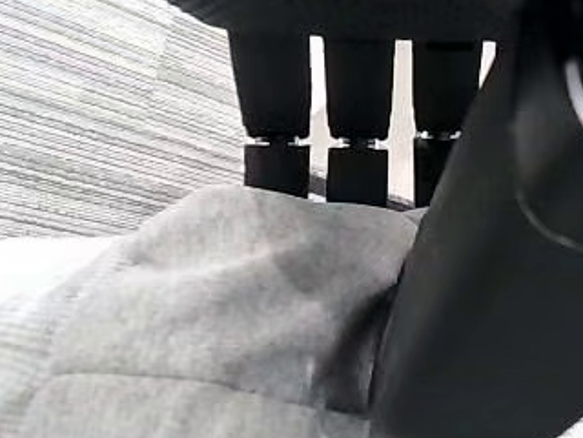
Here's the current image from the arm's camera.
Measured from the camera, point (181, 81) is 73.7 cm away.
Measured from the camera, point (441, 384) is 7.0 cm away.
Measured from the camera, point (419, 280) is 6.8 cm away.
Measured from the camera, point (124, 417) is 9.6 cm away.
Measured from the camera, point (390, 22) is 7.1 cm away.
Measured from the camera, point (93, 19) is 71.8 cm away.
